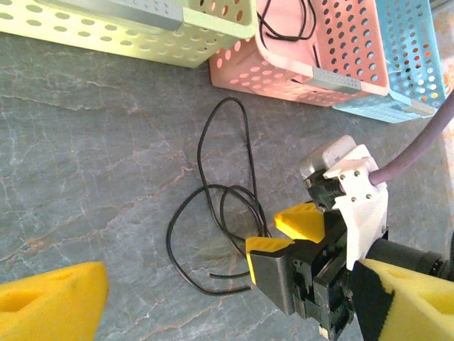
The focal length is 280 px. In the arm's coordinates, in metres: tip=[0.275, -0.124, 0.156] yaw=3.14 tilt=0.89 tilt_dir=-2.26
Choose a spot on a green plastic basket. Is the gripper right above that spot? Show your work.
Green plastic basket: at (179, 32)
Where the gripper would land: (111, 249)
Error right in the image ≈ 0.017 m
Error up in the image ≈ 0.146 m
Image right, in the arm's axes = (cos(yaw), sin(yaw)) = (cos(3.14), sin(3.14)) = (-1.000, 0.002)
Image up, in the arm's axes = (-sin(yaw), cos(yaw)) = (-0.002, -1.000)
Move = error right × image right + error up × image up = 0.017 × (-1.000, 0.002) + 0.146 × (-0.002, -1.000) = (-0.017, -0.146) m
Goal = tip + move = (0.275, -0.124) + (-0.017, -0.146) = (0.258, -0.270) m
Length of the move = √((-0.017)² + (-0.146)²) = 0.147 m
Lined up (within 0.02 m)? 0.147 ≥ 0.02, so no
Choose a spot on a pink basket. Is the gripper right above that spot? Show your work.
Pink basket: at (281, 70)
Where the gripper would land: (111, 249)
Error right in the image ≈ 0.112 m
Error up in the image ≈ 0.146 m
Image right, in the arm's axes = (cos(yaw), sin(yaw)) = (cos(3.14), sin(3.14)) = (-1.000, 0.002)
Image up, in the arm's axes = (-sin(yaw), cos(yaw)) = (-0.002, -1.000)
Move = error right × image right + error up × image up = 0.112 × (-1.000, 0.002) + 0.146 × (-0.002, -1.000) = (-0.112, -0.146) m
Goal = tip + move = (0.275, -0.124) + (-0.112, -0.146) = (0.163, -0.270) m
Length of the move = √((-0.112)² + (-0.146)²) = 0.184 m
Lined up (within 0.02 m)? 0.184 ≥ 0.02, so no
